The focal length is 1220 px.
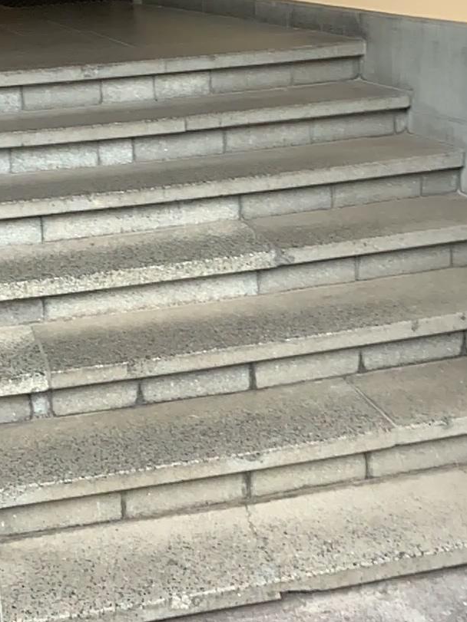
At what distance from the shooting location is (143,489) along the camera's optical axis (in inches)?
113

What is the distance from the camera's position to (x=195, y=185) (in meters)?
3.73

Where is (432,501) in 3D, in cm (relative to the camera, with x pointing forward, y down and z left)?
(288, 44, -46)

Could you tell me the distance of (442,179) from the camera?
12.8ft

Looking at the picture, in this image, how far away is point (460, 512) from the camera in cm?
284

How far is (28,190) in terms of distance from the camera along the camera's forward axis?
3.64 meters

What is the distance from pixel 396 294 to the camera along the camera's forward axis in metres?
3.42

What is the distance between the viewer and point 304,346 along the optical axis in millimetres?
3256

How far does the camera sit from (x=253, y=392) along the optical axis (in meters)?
3.13

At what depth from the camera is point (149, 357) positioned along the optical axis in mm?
3200
